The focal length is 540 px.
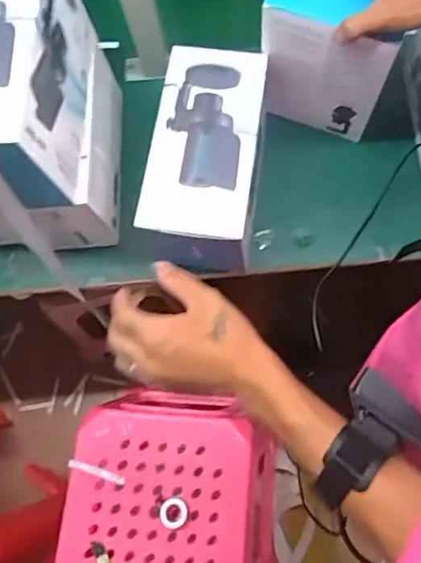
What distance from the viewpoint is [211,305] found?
44.5cm

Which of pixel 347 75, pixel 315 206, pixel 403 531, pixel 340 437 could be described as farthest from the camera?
pixel 315 206

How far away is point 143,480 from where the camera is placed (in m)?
0.917

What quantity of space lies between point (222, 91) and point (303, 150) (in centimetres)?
17.7

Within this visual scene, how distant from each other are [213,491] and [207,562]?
0.093 metres

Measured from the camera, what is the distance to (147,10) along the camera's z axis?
2.747ft

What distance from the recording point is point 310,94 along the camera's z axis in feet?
2.119

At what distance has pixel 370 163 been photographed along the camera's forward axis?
706 millimetres

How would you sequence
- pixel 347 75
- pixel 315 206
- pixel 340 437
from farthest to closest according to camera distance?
pixel 315 206, pixel 347 75, pixel 340 437

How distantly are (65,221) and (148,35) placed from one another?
41.5 cm

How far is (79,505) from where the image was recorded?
91.9 cm

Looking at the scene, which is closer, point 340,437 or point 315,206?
point 340,437

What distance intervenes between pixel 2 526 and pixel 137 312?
70.7cm

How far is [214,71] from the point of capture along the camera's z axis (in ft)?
1.963

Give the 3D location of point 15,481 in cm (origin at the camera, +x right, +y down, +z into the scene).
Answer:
(-45.5, 45.5, 140.7)

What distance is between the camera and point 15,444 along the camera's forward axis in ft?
4.683

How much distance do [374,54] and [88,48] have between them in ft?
1.032

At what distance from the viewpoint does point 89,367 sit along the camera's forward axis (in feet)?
4.851

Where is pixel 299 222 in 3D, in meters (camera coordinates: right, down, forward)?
(0.119, -0.082, 0.708)

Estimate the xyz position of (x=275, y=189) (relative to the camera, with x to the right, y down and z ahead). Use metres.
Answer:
(0.089, -0.127, 0.722)

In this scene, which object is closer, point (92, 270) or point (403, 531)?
point (403, 531)

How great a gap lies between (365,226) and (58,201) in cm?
38.1
